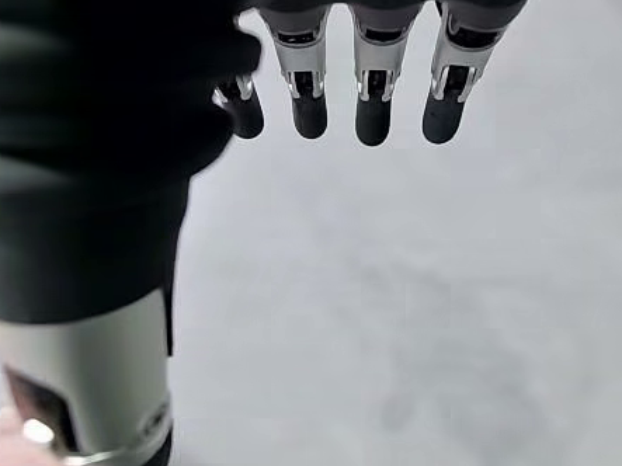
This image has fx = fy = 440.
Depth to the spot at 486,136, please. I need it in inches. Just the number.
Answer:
16.0
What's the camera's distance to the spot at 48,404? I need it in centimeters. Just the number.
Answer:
6.8
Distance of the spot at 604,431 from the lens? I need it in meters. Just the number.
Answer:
0.471
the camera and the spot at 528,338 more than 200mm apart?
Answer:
Yep
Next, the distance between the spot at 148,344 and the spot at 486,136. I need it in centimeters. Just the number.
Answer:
39.9
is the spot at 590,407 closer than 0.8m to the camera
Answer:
Yep
